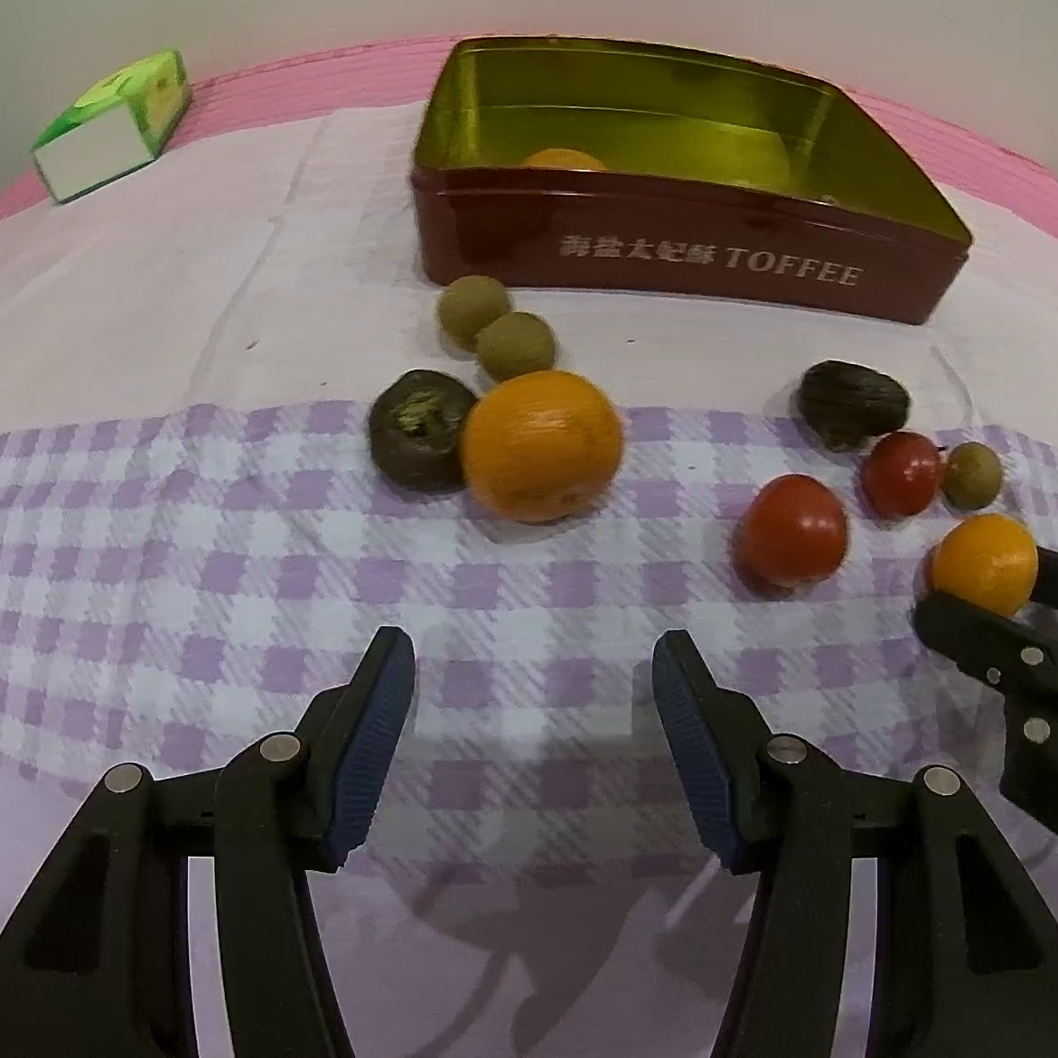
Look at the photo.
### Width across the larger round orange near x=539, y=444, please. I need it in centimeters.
4.0 centimeters

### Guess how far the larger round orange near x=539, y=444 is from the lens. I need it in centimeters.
12.7 centimeters

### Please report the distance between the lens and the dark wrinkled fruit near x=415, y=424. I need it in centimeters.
14.7 centimeters

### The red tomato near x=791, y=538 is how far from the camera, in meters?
0.132 meters

